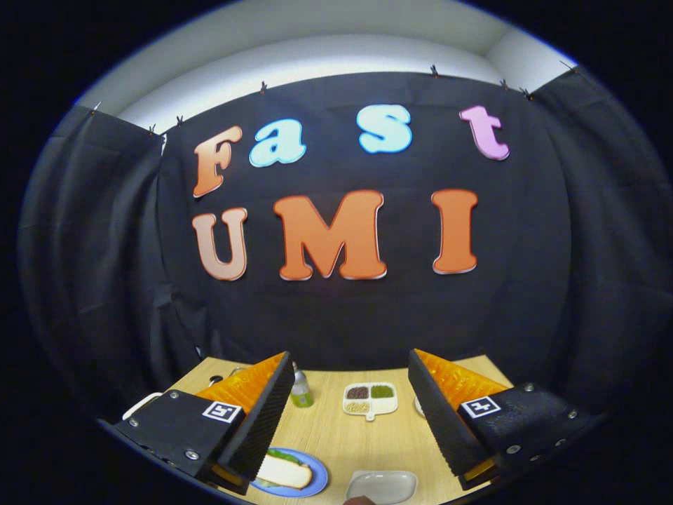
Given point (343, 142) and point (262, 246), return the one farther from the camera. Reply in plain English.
Comparing point (343, 142) with point (262, 246), the object at greater depth is point (262, 246).
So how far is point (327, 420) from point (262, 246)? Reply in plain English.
Measured point to point, point (327, 420) and point (262, 246) are 670 millimetres apart.
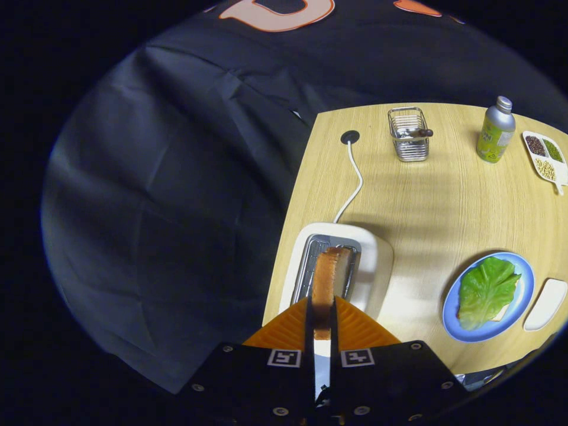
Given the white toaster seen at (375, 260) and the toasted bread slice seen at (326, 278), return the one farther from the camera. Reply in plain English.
Comparing the white toaster seen at (375, 260) with the toasted bread slice seen at (326, 278), the object at greater depth is the white toaster.
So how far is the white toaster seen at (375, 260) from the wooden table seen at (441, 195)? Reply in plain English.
Measured point to point, the white toaster seen at (375, 260) and the wooden table seen at (441, 195) are 250 millimetres apart.
